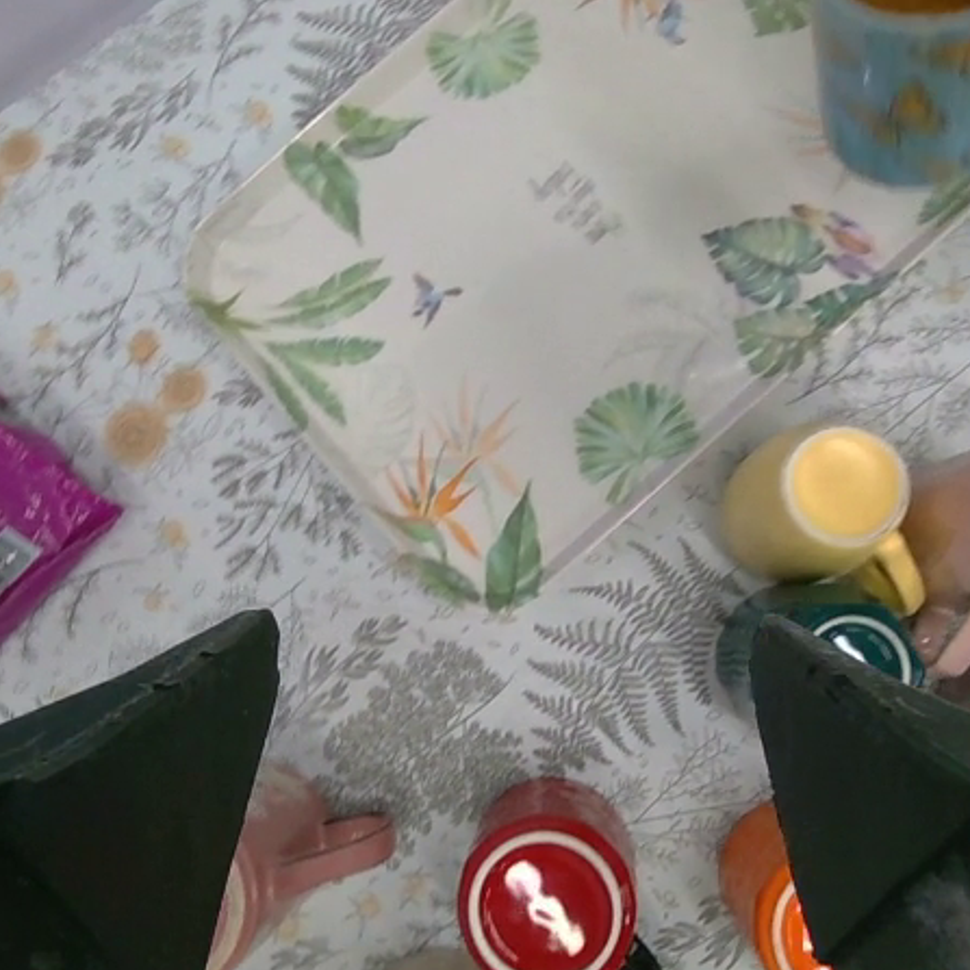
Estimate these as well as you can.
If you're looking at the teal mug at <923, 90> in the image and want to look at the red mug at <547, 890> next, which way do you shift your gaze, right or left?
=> left
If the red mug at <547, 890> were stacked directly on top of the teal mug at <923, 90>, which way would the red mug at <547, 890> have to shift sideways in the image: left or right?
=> right
